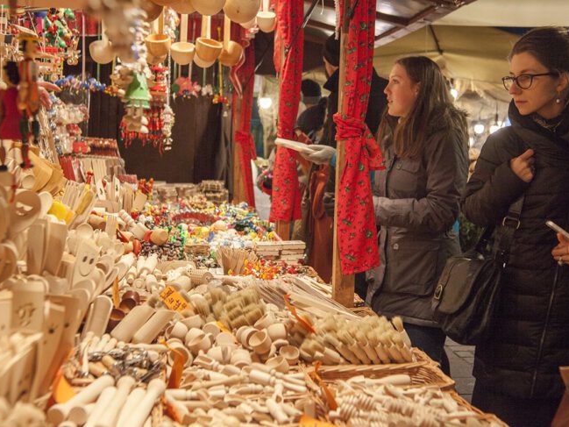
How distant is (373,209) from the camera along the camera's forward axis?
2444mm

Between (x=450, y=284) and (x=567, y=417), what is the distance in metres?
0.65

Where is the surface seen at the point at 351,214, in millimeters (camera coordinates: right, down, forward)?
(280, 4, 2347)

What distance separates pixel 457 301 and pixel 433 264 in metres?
0.49

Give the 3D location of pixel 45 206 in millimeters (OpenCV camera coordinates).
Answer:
(-669, -20, 1581)

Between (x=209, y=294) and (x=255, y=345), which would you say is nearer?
(x=255, y=345)

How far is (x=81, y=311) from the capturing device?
138 cm

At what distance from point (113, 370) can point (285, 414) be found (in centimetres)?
42

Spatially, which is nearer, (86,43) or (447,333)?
(447,333)

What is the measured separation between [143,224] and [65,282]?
6.53 feet

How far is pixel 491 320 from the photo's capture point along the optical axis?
199 cm

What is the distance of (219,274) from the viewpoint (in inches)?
105

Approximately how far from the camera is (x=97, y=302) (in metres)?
1.55

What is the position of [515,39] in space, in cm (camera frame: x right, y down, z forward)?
(230, -173, 556)

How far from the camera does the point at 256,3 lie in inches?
102

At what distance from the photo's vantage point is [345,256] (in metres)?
2.32

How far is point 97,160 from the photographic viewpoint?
3976 mm

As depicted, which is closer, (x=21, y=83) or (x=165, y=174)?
(x=21, y=83)

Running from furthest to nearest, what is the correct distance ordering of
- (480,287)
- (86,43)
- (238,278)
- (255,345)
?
(86,43), (238,278), (480,287), (255,345)

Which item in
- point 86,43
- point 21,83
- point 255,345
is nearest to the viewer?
point 21,83

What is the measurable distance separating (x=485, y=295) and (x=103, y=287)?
1303mm

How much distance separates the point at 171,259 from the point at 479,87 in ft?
16.5

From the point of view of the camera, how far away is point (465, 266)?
206cm
